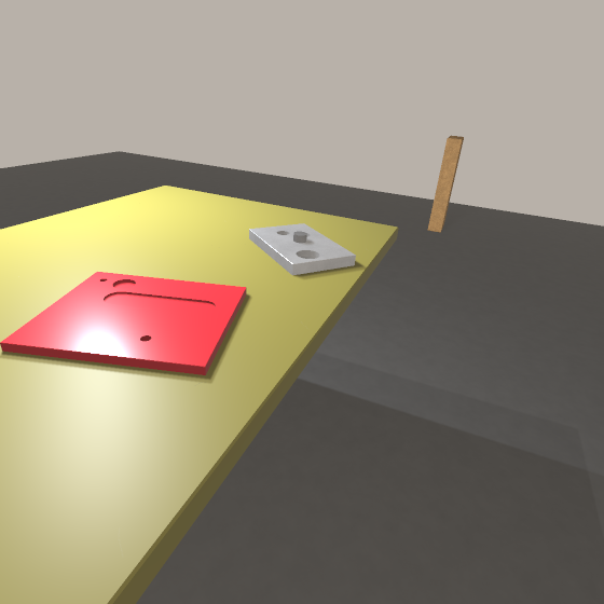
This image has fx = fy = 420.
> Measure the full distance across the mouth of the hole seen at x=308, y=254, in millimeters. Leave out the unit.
40
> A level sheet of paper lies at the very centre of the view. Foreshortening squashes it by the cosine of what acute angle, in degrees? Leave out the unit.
62
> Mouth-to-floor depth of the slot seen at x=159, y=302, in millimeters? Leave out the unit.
3
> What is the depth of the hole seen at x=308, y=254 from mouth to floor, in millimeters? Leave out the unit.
13
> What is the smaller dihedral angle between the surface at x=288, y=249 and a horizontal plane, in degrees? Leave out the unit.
0
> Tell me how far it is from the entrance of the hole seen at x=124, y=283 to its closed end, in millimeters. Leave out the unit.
5
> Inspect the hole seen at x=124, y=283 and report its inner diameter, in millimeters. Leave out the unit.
30
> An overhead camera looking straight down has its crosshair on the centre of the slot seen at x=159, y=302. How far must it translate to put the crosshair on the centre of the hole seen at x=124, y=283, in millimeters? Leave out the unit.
78
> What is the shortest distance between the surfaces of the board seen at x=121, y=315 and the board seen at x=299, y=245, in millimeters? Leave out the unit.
97
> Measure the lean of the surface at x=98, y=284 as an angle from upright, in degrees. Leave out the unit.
88
